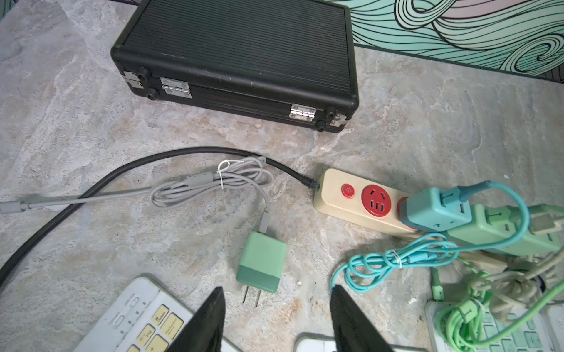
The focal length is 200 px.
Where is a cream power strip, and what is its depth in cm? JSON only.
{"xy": [332, 198], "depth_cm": 23.0}
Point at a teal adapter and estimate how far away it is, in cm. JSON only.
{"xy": [433, 210], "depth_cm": 18.8}
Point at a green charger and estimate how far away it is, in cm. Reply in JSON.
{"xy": [262, 265], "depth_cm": 19.0}
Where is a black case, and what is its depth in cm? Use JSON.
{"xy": [241, 54], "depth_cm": 25.0}
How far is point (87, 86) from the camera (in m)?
0.273
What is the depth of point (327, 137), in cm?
30.2
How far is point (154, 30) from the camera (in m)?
0.243
